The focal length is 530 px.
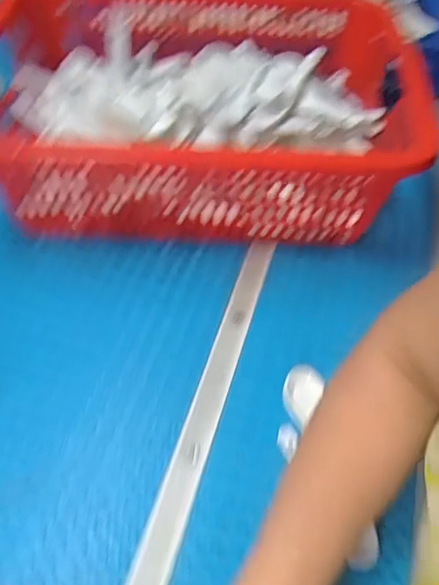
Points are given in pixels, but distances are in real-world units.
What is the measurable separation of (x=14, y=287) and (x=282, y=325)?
30.5 centimetres

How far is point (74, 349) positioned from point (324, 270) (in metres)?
0.31

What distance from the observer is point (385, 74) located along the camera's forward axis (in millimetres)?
804

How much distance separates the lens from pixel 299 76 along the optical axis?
2.055 ft

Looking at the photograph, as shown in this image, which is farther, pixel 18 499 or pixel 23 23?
pixel 23 23

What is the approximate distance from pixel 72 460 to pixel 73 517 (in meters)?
0.05

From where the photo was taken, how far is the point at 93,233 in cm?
64.6

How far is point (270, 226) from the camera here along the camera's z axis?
24.69 inches

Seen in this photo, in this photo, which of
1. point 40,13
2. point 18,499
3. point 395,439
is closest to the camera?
point 395,439

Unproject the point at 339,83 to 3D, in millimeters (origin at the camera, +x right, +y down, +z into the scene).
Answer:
(160, -280, 694)

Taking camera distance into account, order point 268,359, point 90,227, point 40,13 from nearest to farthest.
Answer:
point 268,359
point 90,227
point 40,13

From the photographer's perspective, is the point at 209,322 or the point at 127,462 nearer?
the point at 127,462

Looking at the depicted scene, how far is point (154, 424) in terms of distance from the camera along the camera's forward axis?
1.716ft

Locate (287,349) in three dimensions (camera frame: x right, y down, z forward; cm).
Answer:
(7.4, 6.1, 58.3)

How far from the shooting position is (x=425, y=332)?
0.33 meters

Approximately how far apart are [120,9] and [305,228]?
414mm

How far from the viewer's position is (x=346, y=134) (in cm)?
59.9

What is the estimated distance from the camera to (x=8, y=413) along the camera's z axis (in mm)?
529

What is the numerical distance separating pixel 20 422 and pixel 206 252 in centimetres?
27.6

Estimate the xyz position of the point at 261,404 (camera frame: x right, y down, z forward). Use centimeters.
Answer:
(4.2, 11.2, 53.9)

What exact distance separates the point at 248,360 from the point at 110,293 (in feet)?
0.57

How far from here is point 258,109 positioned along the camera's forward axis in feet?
2.01

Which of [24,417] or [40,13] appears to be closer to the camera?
[24,417]
